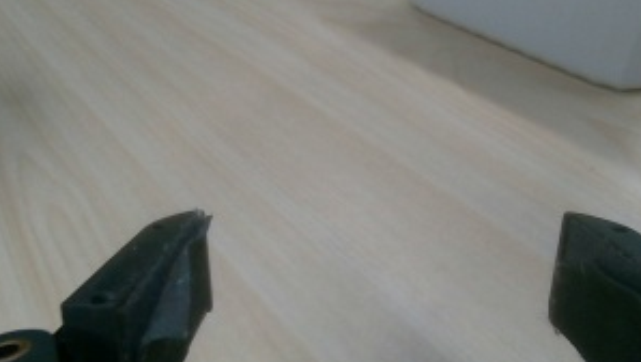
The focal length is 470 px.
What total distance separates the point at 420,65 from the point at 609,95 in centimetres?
8.7

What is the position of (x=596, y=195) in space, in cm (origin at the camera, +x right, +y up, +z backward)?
(10.5, -0.5, -17.2)

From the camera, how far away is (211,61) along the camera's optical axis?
274mm

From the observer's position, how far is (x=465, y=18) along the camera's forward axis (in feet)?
0.79

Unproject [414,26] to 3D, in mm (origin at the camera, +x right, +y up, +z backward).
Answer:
(52, 84, -260)

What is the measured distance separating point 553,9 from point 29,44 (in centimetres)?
32.3

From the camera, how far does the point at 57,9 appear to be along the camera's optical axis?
0.35m

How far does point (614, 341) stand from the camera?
0.08 meters

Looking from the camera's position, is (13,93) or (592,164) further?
(13,93)

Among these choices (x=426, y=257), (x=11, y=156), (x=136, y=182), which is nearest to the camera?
(x=426, y=257)

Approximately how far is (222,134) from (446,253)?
12.3 cm

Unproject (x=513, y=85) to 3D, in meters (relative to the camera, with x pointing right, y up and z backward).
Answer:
(0.090, 0.045, -0.217)

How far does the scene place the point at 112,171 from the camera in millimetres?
230

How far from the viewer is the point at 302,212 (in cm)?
19.3

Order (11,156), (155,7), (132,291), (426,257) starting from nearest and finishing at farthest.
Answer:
(132,291), (426,257), (11,156), (155,7)

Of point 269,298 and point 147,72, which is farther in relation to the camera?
point 147,72

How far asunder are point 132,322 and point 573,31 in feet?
0.67

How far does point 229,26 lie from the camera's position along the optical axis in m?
0.29

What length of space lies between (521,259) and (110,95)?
0.23 meters

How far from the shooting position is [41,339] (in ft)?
0.21

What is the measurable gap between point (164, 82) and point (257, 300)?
6.03 inches

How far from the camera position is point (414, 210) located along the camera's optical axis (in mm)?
184
